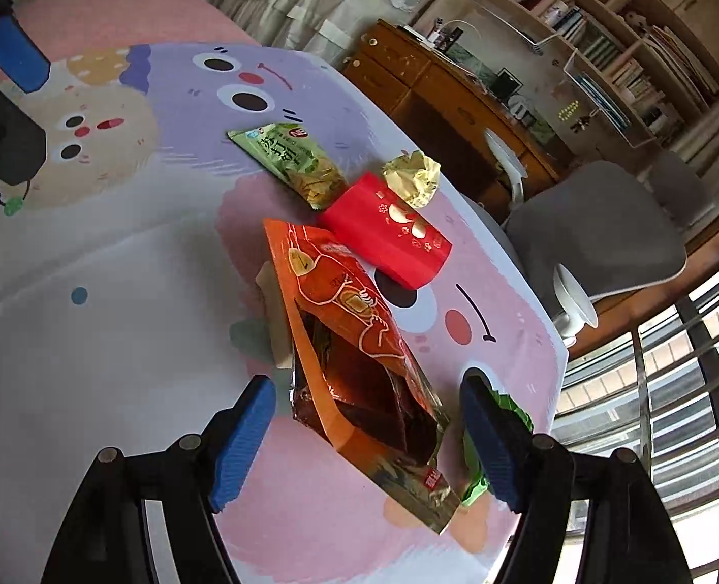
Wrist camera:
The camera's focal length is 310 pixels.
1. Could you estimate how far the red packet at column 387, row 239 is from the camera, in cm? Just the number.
23.4
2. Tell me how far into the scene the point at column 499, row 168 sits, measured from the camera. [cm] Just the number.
114.6
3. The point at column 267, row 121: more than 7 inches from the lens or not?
yes
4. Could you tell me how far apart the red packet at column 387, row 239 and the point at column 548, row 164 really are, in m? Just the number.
1.161
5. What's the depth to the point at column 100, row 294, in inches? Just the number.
5.2
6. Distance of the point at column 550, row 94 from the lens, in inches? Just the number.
47.9
